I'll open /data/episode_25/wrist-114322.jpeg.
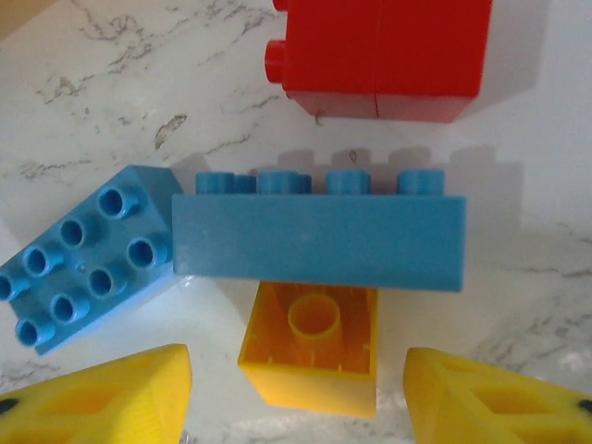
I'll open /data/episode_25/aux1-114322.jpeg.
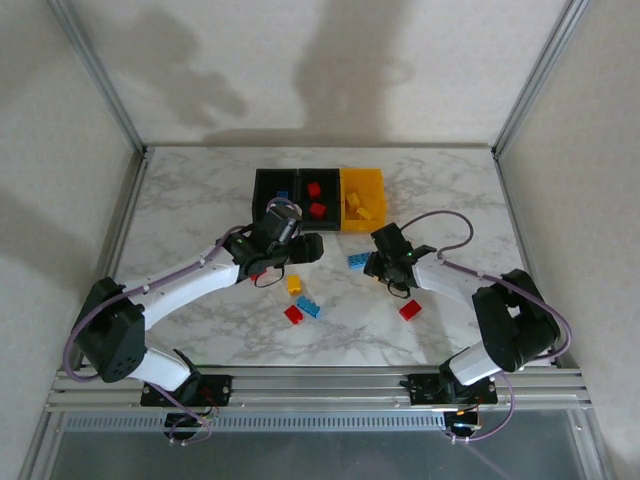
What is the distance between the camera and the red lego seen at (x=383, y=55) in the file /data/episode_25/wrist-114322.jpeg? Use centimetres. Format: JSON {"result_cm": 7.0}
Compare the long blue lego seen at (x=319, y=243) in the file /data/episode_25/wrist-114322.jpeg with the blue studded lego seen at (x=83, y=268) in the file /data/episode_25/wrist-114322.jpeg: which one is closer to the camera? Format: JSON {"result": "long blue lego"}
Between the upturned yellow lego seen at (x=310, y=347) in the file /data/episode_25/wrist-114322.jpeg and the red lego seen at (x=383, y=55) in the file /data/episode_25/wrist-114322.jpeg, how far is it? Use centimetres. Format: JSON {"result_cm": 6.6}
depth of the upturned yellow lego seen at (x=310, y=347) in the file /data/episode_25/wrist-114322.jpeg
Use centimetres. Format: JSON {"result_cm": 8.7}
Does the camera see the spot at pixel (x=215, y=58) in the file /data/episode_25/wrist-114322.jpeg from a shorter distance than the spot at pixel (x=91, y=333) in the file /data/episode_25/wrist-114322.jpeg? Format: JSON {"result": true}
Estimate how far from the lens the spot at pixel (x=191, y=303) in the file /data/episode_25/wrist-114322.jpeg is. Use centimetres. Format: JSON {"result_cm": 12.1}
